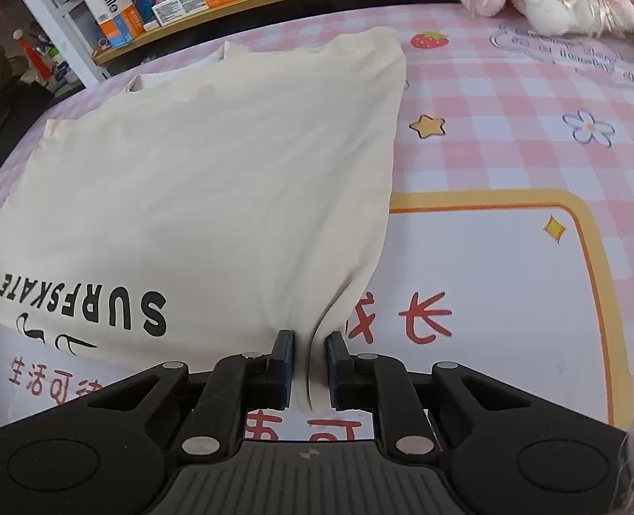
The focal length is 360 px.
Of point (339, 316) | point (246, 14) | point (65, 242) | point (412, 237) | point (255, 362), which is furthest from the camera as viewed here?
point (246, 14)

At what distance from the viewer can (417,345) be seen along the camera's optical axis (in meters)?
0.160

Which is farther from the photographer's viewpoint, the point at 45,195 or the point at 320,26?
the point at 320,26

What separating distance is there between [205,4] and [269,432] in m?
0.529

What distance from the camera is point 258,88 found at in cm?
28.3

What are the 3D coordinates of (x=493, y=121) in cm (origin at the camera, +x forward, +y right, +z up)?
(21.8, 12.3, 9.3)

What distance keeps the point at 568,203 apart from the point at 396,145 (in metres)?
0.115

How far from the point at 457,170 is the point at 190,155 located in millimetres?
181

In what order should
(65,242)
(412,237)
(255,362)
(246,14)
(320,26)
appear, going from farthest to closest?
(246,14), (320,26), (65,242), (412,237), (255,362)

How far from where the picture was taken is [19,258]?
0.258 meters

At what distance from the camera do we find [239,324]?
15.5 cm

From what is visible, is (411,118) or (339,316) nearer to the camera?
(339,316)

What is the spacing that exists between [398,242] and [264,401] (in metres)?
0.120

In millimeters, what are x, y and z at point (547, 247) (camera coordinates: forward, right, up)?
(164, 122, 5)

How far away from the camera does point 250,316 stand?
156 mm

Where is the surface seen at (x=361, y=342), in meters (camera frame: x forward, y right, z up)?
(0.164, 0.021, -0.039)

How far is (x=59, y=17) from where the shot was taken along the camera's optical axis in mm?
388

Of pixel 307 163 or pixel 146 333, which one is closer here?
pixel 146 333

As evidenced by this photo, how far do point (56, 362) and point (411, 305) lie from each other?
0.246 m

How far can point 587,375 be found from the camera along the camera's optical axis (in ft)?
0.415

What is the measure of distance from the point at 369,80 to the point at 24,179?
0.433m

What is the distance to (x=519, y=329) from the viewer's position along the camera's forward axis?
0.149 meters

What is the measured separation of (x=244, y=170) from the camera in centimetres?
21.5
